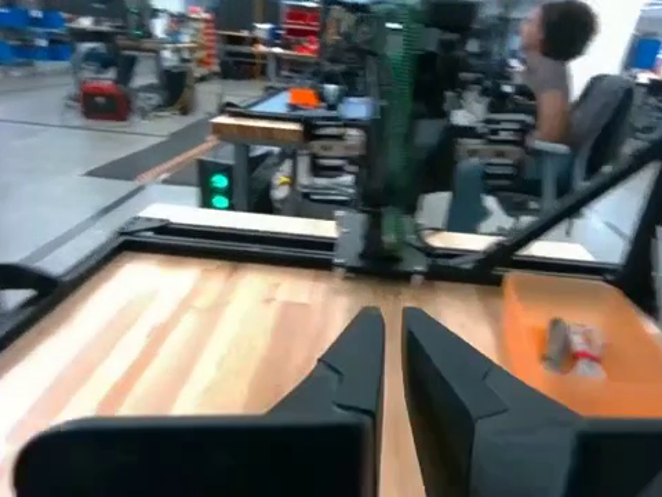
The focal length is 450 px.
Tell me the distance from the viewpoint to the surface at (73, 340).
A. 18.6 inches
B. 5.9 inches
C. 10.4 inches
A
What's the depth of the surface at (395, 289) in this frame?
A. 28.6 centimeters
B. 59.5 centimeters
B
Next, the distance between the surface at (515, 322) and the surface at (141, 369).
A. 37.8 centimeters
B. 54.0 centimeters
A
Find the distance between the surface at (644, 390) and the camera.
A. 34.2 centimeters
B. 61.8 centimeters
A
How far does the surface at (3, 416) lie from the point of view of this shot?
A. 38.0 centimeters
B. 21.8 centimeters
A
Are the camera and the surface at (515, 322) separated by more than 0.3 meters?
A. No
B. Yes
B
